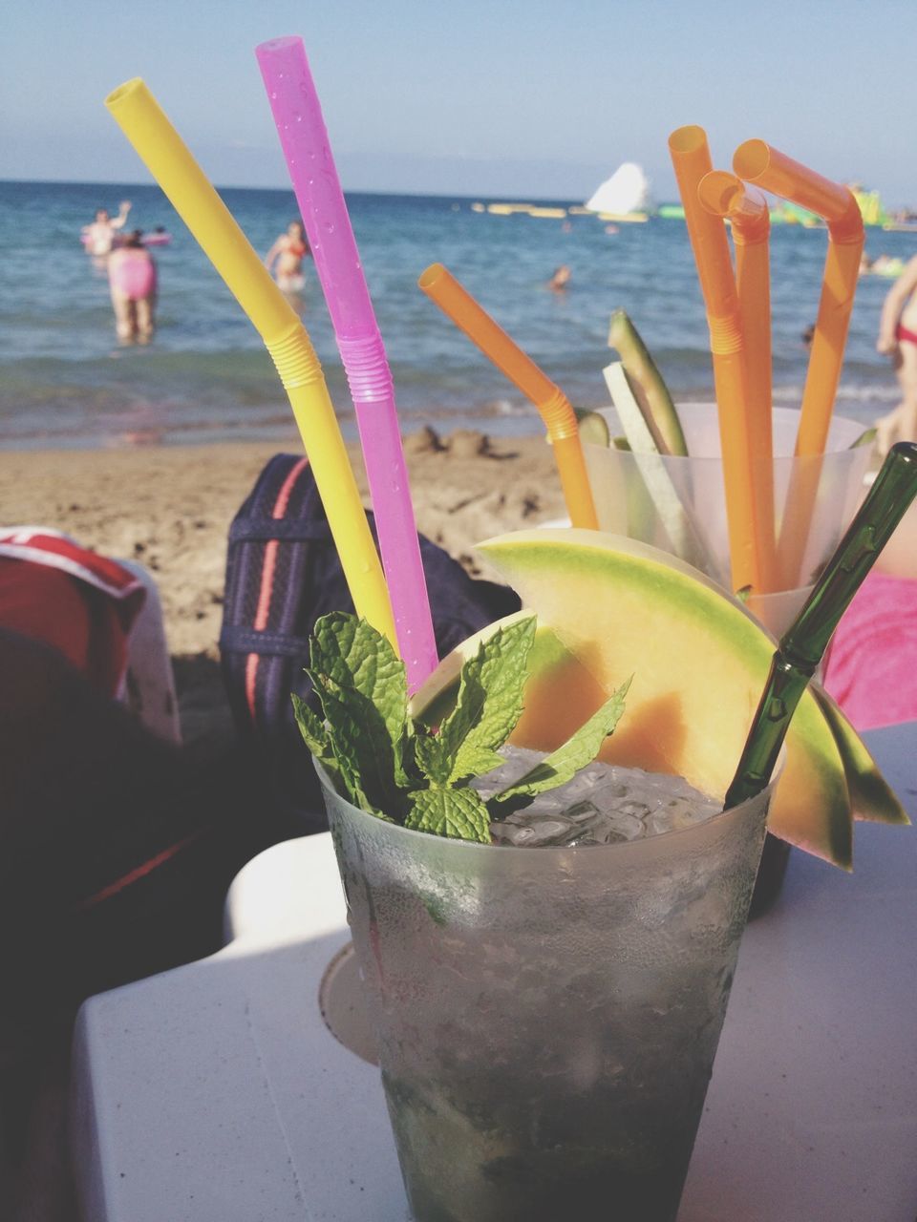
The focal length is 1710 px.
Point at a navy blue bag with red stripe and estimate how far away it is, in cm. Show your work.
Position in the image: (290, 612)
Opposite edges: (271, 811), (305, 458)
Span in the image = sqrt((305 - 271)^2 + (811 - 458)^2) = 355 px
True span ≈ 16.9 cm
Distance from the camera = focal length * true span / span in the image = 1710 * 16.9 / 355 = 81.4 cm
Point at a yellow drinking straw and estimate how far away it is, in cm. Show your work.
Position in the image: (271, 331)
Opposite edges: (139, 82), (394, 644)
Span in the image = sqrt((394 - 139)^2 + (644 - 82)^2) = 617 px
True span ≈ 13.3 cm
Distance from the camera = focal length * true span / span in the image = 1710 * 13.3 / 617 = 36.9 cm
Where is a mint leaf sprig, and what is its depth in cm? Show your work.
Position in the image: (422, 750)
Opposite edges: (292, 699), (593, 758)
Span in the image = sqrt((593 - 292)^2 + (758 - 699)^2) = 307 px
True span ≈ 6.5 cm
Distance from the camera = focal length * true span / span in the image = 1710 * 6.5 / 307 = 36.2 cm
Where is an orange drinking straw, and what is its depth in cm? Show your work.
Position in the image: (724, 365)
Opposite edges: (691, 126), (757, 592)
Span in the image = sqrt((757 - 691)^2 + (592 - 126)^2) = 471 px
True span ≈ 11.9 cm
Distance from the camera = focal length * true span / span in the image = 1710 * 11.9 / 471 = 43.2 cm
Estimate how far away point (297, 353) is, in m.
0.37
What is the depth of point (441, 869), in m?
0.34
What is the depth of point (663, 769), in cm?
39.2
